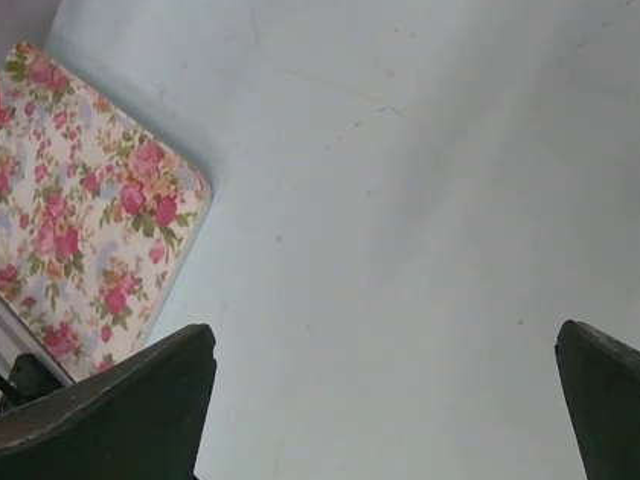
[request] What distance is there between the surface at (95, 3) and the surface at (406, 451)? Report lengths in cm. A rough figure will do. Just the number.
[reply] 47
[request] Which is farther out, the surface at (576, 211) or the surface at (95, 3)?
[reply] surface at (95, 3)
[request] Depth reading at the surface at (406, 451)? Report lengths in cm. A rough figure will do. Just the number.
[reply] 36
[request] How far off is the surface at (26, 19) from whoever took this picture? Report lengths in cm. A rough figure will do. Just the number.
[reply] 63
